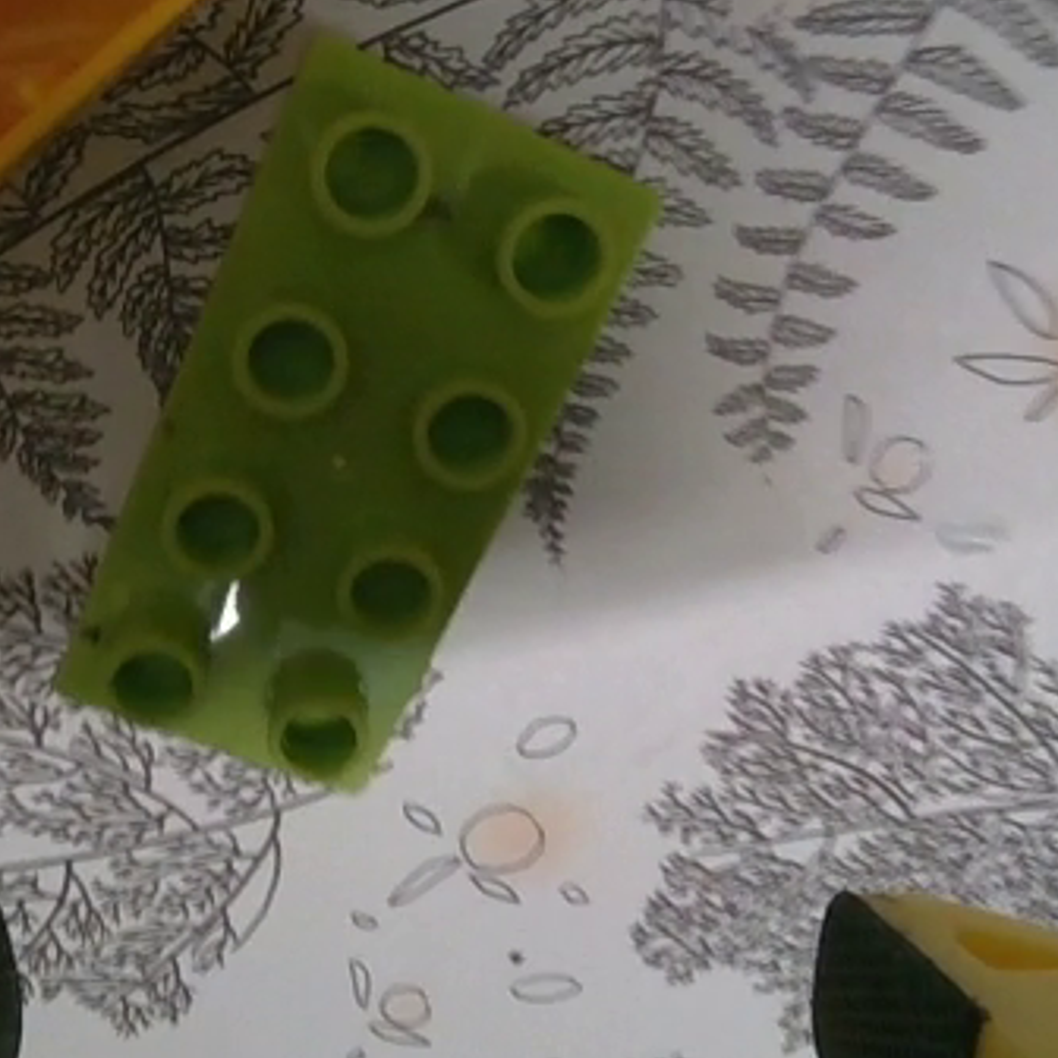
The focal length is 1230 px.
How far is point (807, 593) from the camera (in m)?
0.126
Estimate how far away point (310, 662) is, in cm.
11.2
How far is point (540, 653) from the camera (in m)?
0.127
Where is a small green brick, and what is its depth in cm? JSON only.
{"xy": [426, 266], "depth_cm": 9.9}
